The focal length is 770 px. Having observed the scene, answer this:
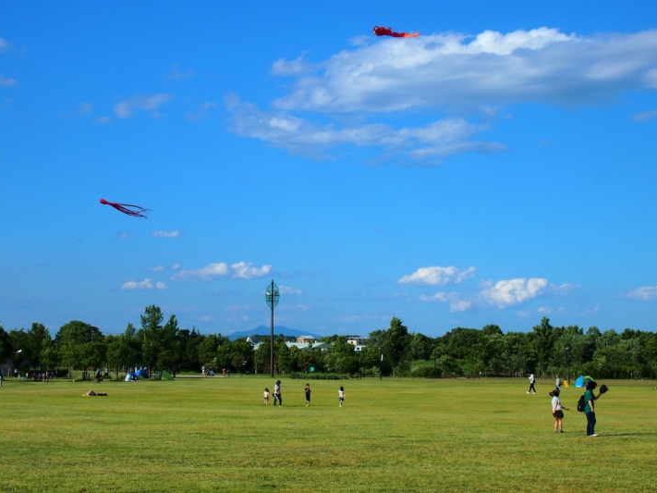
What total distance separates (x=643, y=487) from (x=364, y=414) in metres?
23.6

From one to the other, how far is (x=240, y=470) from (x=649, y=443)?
13925mm

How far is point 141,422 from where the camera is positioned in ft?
110

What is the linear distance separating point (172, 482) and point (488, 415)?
25.6 meters

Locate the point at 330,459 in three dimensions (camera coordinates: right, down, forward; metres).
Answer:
(0.05, 5.74, 20.75)

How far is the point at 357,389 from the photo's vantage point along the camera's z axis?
74.4 metres

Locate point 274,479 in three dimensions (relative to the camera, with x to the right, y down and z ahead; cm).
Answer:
(-121, 524, 1726)

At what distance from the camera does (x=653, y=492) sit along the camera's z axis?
16001mm

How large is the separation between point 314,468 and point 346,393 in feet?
157

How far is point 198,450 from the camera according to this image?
22455 millimetres

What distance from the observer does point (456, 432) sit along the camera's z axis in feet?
95.3

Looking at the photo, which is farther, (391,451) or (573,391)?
(573,391)

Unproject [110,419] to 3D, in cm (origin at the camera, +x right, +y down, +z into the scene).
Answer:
(-1005, 797, 3528)

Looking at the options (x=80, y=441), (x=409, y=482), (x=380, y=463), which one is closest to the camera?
(x=409, y=482)

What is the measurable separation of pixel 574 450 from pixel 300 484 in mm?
9875

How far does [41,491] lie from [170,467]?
12.7 feet

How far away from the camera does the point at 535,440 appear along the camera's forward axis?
1012 inches

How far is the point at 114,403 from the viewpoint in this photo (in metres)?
49.0

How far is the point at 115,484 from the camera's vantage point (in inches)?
645

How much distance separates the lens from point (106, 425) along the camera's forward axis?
105 feet

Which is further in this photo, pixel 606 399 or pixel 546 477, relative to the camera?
pixel 606 399

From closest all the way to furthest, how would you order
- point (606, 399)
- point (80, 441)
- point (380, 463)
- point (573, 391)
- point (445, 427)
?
point (380, 463) → point (80, 441) → point (445, 427) → point (606, 399) → point (573, 391)
